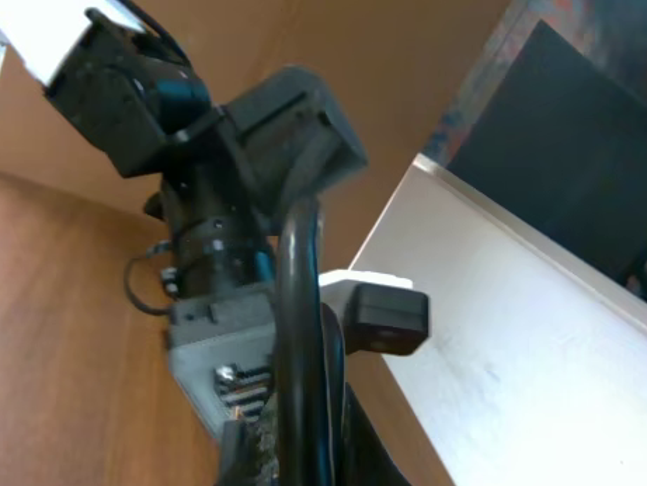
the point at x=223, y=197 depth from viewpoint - 25.1cm.
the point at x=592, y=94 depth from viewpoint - 111.2cm.
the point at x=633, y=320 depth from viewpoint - 58.3cm.
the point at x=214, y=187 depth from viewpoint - 25.3cm.
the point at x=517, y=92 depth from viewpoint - 105.0cm.
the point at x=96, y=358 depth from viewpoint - 58.8cm.
